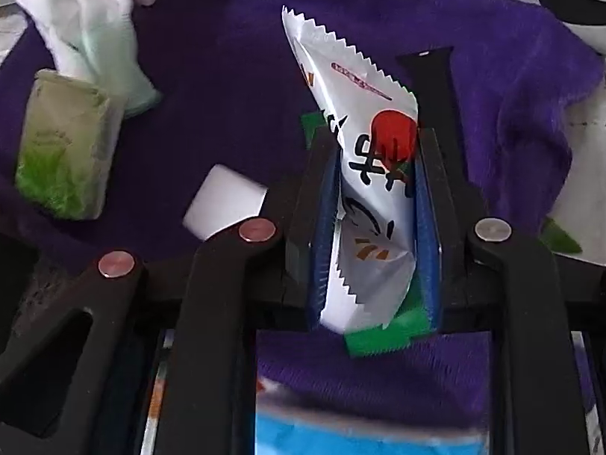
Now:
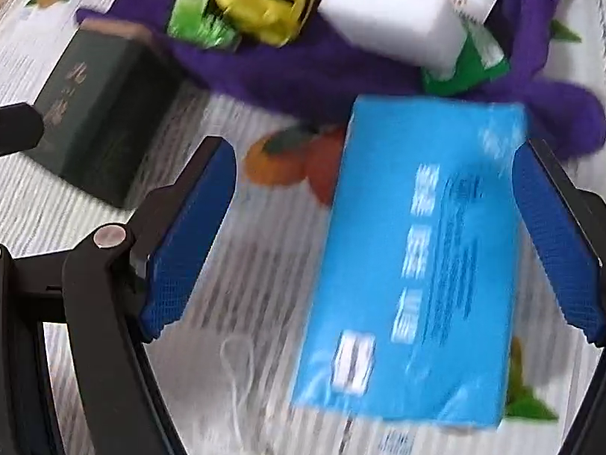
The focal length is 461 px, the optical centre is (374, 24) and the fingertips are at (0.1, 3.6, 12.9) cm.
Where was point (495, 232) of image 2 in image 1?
out of view
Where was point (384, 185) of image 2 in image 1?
out of view
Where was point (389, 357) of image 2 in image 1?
out of view
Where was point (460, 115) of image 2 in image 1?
out of view
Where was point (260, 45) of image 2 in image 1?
[127, 213]
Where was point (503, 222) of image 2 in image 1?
out of view
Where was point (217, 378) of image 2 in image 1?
out of view
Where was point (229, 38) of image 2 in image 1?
[84, 203]
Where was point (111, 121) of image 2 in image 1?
out of view
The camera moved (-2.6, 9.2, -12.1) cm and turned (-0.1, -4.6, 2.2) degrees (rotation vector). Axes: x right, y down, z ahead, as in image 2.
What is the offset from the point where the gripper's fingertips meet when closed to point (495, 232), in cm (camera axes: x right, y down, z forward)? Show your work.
Match in image 1: out of view, so can't triangulate
Estimated depth: about 17.7 cm
Right of the camera: about 5.1 cm
Down from the camera: about 8.8 cm
Offset = (right, down, depth) - fingertips = (5.1, 8.8, 17.7) - (0.1, 3.6, 12.9) = (5.0, 5.2, 4.8) cm
Would the fingertips close on that exact spot? no
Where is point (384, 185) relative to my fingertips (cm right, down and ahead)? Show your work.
Match in image 1: out of view, so can't triangulate
Estimated depth: about 20.1 cm
Right of the camera: about 0.5 cm
Down from the camera: about 7.3 cm
Offset = (right, down, depth) - fingertips = (0.5, 7.3, 20.1) - (0.1, 3.6, 12.9) = (0.4, 3.7, 7.2) cm
Would the fingertips close on that exact spot? no
